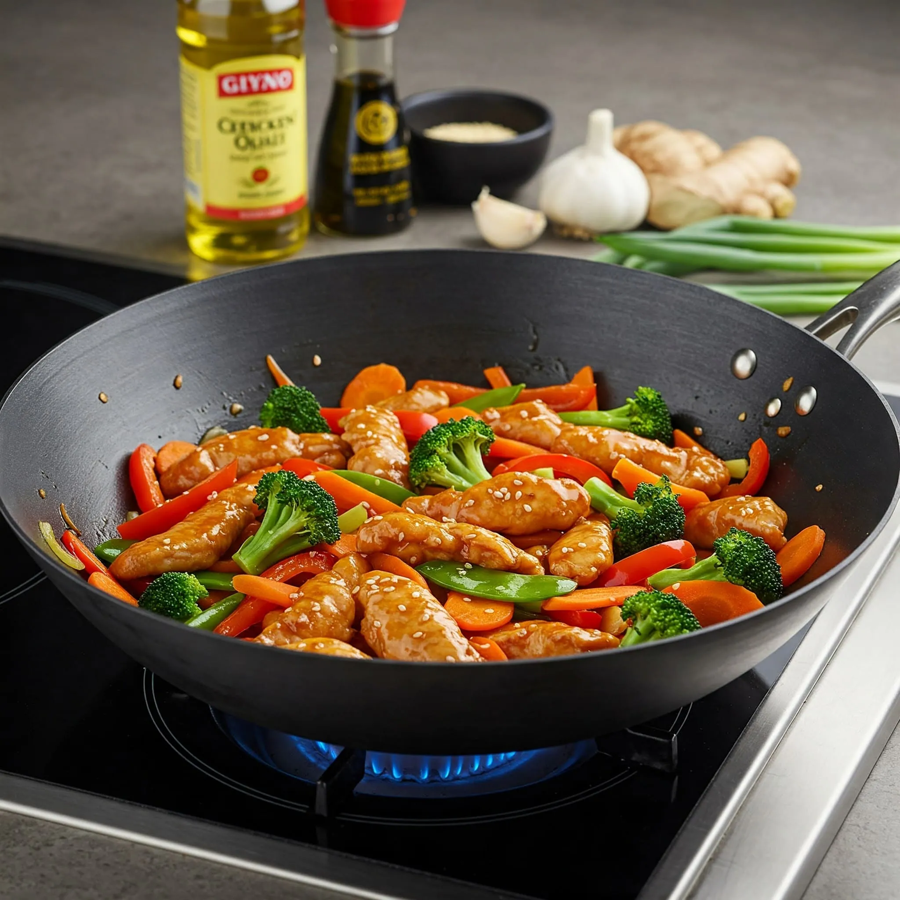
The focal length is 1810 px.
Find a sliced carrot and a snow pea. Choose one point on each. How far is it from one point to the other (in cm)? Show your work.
Sliced carrot: pixel (592, 597), depth ≈ 67.7 cm
Snow pea: pixel (495, 582), depth ≈ 68.0 cm
Difference in the image plane ≈ 3.7 cm
Depth difference = 68.0 - 67.7 = 0.3 cm
Total distance = √(difference in the image plane² + depth difference²) = √(3.7² + 0.3²) = 3.7 cm
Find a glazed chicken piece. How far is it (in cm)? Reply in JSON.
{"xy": [251, 455], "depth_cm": 76.9}
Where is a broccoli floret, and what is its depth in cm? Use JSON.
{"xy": [734, 566], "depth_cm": 67.8}
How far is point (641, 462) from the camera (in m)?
0.77
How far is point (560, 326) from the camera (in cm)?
84.1
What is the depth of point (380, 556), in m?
0.69
